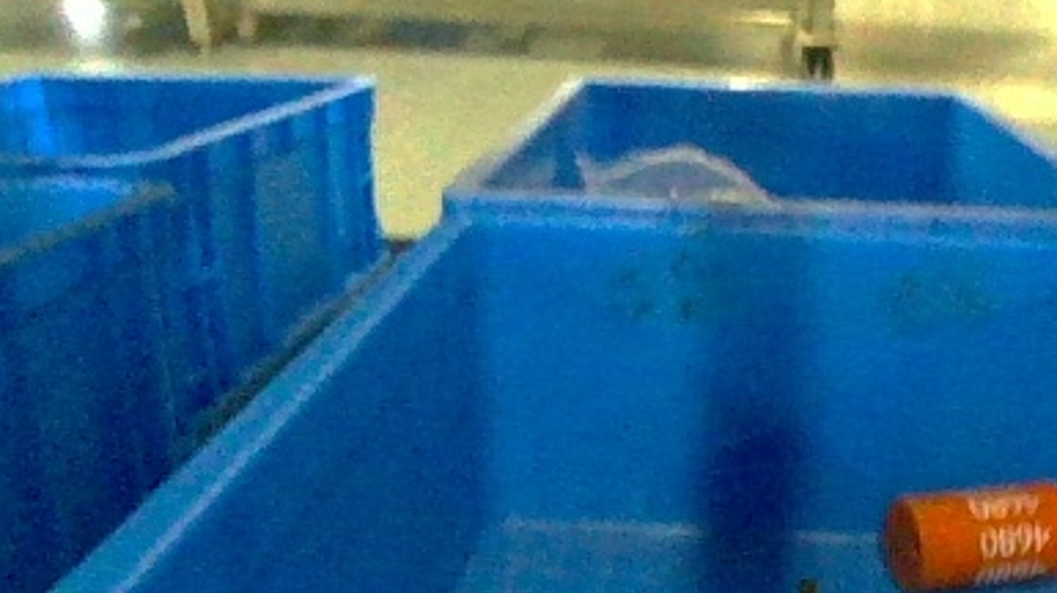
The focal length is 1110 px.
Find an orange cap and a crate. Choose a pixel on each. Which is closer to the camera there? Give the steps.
Orange cap: at (997, 533), depth ≈ 49.3 cm
Crate: at (264, 155), depth ≈ 73.4 cm
Comparison: 49.3 < 73.4
Closer: orange cap
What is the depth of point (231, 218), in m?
0.684
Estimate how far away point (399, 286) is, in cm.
40.7
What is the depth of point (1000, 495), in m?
0.505
